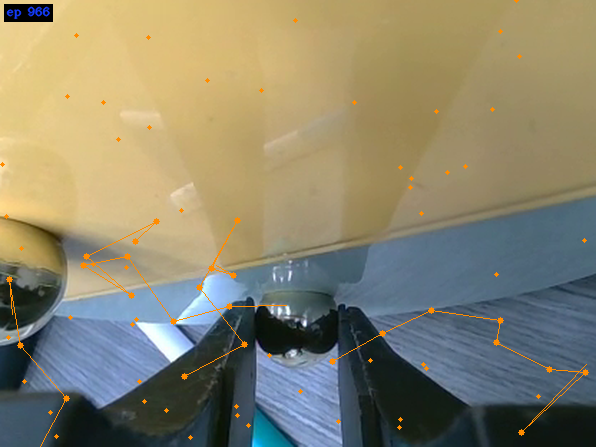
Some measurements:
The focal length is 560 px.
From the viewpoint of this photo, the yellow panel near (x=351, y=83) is 0.08 metres away.
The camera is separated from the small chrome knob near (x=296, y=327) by 0.13 metres.
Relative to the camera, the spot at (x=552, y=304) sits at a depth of 0.16 metres.
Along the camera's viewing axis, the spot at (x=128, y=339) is 0.29 metres out.
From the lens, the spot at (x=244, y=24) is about 0.07 metres away.
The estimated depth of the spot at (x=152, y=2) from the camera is 0.07 metres.
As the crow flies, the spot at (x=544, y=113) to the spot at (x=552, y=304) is 0.10 metres.
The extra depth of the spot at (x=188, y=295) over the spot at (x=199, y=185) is 0.05 metres.
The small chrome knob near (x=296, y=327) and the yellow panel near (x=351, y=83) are 0.07 metres apart.
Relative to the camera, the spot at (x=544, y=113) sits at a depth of 0.08 metres.
